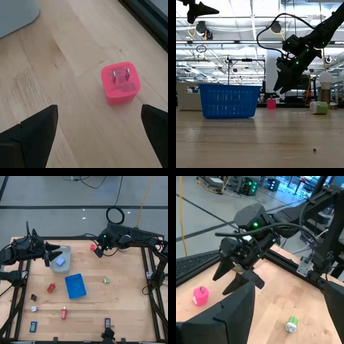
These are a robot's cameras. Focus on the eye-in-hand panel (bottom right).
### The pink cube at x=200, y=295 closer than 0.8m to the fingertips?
yes

